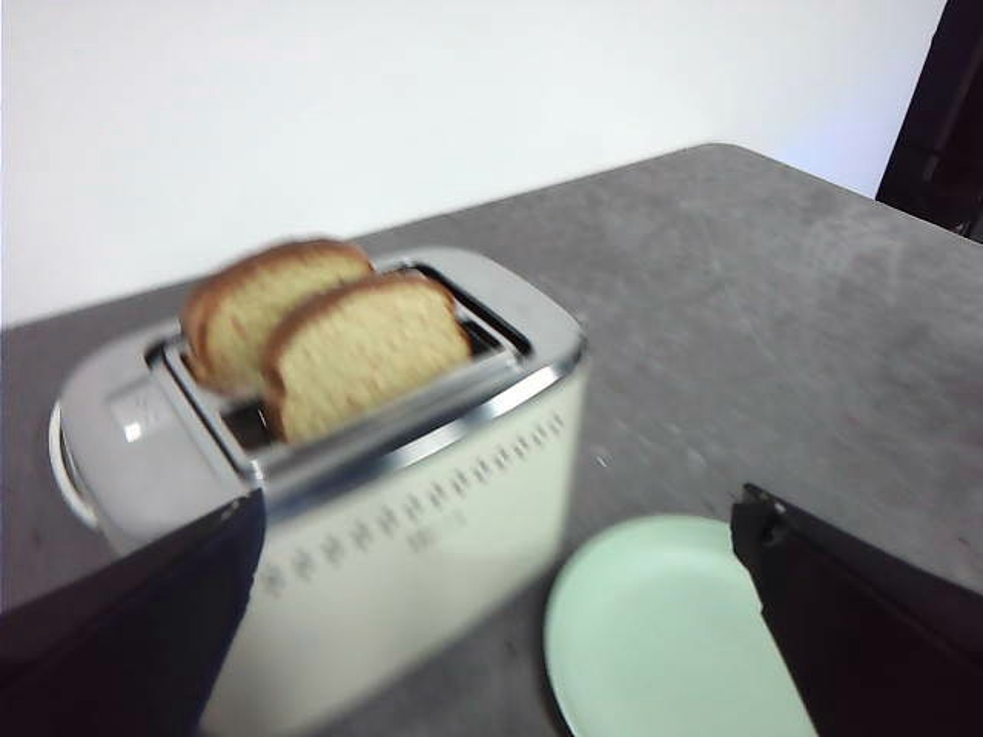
- If you rotated this photo by 180 degrees, would the lighter bread at <370, 353> be the higher of the two, compared with the toaster at <330, 505>?
= no
- Would a person facing the camera need to reach to their right to get the toaster at <330, 505>?
= yes
- Suppose a hand presses on the camera-view left side of the lighter bread at <370, 353> and shoves it sideways; will the lighter bread at <370, 353> go away from the gripper or toward the gripper?
= toward the gripper
